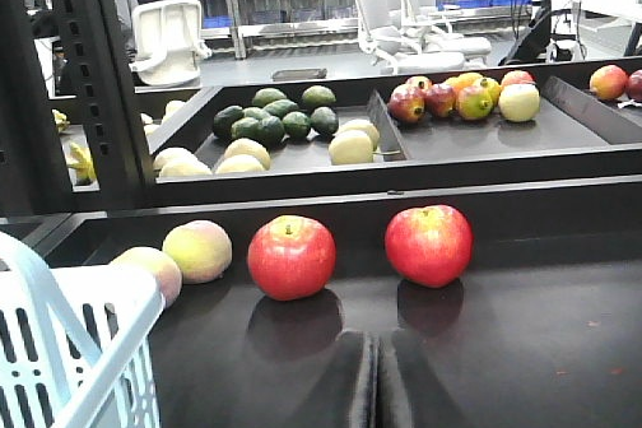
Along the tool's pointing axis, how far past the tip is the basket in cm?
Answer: The basket is 17cm ahead.
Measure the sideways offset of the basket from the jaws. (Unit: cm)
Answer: 16cm to the left, roughly.
